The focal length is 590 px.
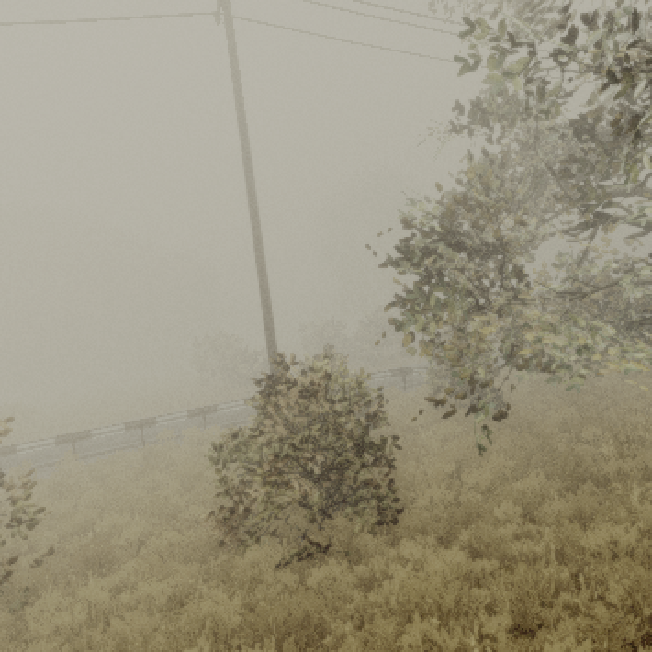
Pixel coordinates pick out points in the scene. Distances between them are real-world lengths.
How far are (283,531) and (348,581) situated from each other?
2.69 m

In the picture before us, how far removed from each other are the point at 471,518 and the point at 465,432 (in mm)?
5801

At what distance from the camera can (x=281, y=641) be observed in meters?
6.38

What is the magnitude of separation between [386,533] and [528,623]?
3514 millimetres

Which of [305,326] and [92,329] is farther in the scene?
[92,329]

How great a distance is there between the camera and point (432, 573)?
6137 millimetres

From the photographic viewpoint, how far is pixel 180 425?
23199 millimetres

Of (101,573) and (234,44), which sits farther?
(234,44)

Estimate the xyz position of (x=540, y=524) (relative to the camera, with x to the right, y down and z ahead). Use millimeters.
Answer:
(3141, 2861, 8292)

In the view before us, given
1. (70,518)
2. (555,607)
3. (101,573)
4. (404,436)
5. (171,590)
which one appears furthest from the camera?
(404,436)

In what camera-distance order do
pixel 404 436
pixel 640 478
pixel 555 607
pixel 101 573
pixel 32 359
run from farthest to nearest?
pixel 32 359 → pixel 404 436 → pixel 101 573 → pixel 640 478 → pixel 555 607

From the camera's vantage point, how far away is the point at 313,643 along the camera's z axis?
6436 mm

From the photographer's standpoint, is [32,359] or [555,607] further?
[32,359]

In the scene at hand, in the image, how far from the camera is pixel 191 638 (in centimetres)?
646

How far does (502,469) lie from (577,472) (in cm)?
127

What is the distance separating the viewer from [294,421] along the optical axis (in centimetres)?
909

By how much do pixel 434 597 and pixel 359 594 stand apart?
1.22 m

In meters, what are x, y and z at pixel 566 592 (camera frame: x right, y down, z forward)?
(2.61, 2.85, 6.15)

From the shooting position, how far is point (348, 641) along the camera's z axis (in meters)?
5.87
